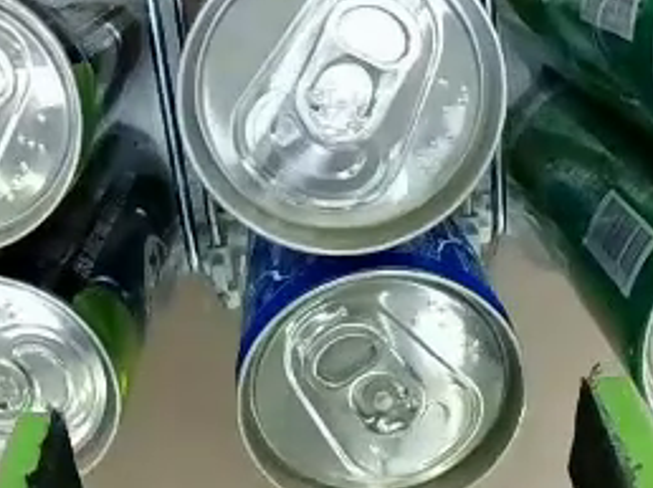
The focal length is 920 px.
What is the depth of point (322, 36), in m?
0.138
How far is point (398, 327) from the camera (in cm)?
15.1
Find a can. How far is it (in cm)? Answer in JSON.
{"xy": [383, 383], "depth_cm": 15.3}
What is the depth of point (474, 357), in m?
0.152
